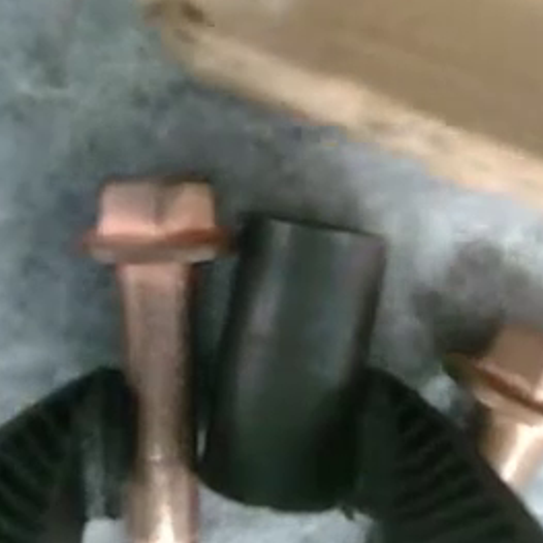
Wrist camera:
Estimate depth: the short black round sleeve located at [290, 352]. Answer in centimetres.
11.0 cm.
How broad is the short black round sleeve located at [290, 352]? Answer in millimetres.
18 mm.
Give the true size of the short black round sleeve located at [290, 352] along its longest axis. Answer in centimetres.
3.5 cm.
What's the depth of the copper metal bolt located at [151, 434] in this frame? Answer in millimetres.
117 mm.
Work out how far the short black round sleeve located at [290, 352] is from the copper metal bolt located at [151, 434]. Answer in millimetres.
21 mm.
